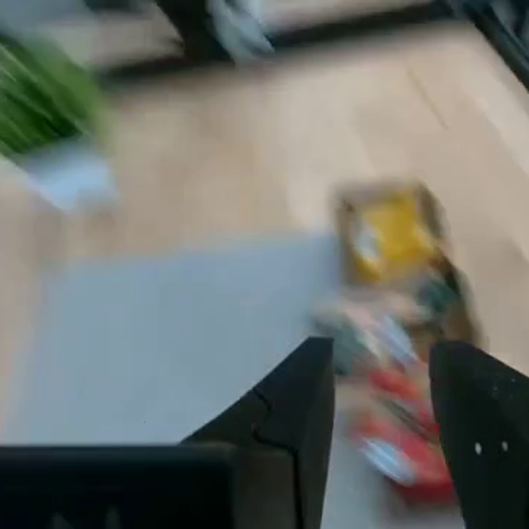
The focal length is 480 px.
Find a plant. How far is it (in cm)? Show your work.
Pixel: (31, 110)
Opposite edges: (15, 156), (35, 43)
Span in pixels = sqrt((35 - 15)^2 + (156 - 43)^2) = 115 px
True span ≈ 9.8 cm
Distance from the camera = focal length * true span / span in pixels = 480 * 9.8 / 115 = 40.9 cm
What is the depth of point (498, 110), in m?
0.516
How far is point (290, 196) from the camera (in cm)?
46.1
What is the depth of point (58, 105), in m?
0.411
